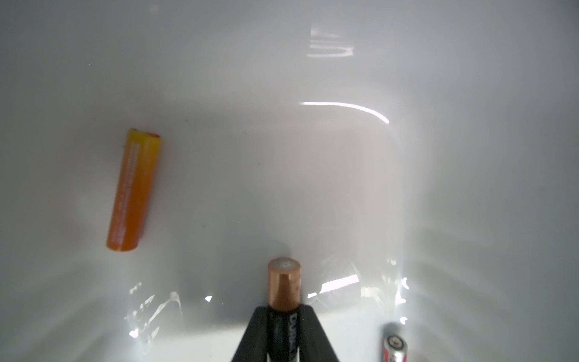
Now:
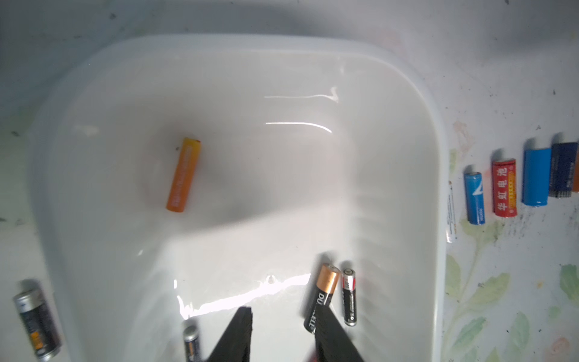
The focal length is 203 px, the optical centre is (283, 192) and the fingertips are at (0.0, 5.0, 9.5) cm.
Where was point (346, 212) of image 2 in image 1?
[400, 252]
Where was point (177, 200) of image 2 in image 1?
[121, 232]
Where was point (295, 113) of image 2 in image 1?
[319, 86]
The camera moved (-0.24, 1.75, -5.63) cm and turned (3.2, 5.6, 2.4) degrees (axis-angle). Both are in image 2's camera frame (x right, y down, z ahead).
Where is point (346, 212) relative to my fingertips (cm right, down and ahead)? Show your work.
In image 1: (400, 252)
Lens distortion: small
Corrected for the turn = (400, 252) rotated by (-3.2, -5.6, -2.4) degrees = (379, 257)
Parallax in y = 257 - 212 = 45 px
Pixels from centre = 257 - 192 = 65 px
Depth = (focal length × move down - pixels from centre × move ahead) / parallax = (203 × 1.75 - 65 × (-5.63)) / 45 = (355.25 - (-365.95)) / 45 = 721.2 / 45 = 16.0 cm
Right of the camera = (x - centre x) × depth / focal length = (346 - 283) × 16.0 / 203 = 5.0 cm
Down from the camera = (y - centre y) × depth / focal length = (212 - 192) × 16.0 / 203 = 1.6 cm
Offset = (right, down, depth) - fingertips = (5.0, 1.6, 16.0) - (0.0, 5.0, 9.5) = (5.0, -3.4, 6.5) cm
Would closing now pinch that exact spot? no
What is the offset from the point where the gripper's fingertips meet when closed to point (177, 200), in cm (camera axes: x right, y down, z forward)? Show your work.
In image 1: (121, 232)
Lens distortion: small
Corrected for the turn = (121, 232) rotated by (-3.2, -5.6, -2.4) degrees = (85, 256)
Parallax in x = 85 - 177 = -92 px
Pixels from centre = 85 - 283 = -198 px
Depth = (focal length × move right - pixels from centre × move ahead) / parallax = (203 × (-0.24) - (-198) × (-5.63)) / (-92) = (-48.72 - 1114.74) / (-92) = -1163.46 / (-92) = 12.6 cm
Right of the camera = (x - centre x) × depth / focal length = (177 - 283) × 12.6 / 203 = -6.6 cm
Down from the camera = (y - centre y) × depth / focal length = (200 - 192) × 12.6 / 203 = 0.5 cm
Offset = (right, down, depth) - fingertips = (-6.6, 0.5, 12.6) - (0.0, 5.0, 9.5) = (-6.6, -4.5, 3.1) cm
Would closing now pinch that exact spot? no
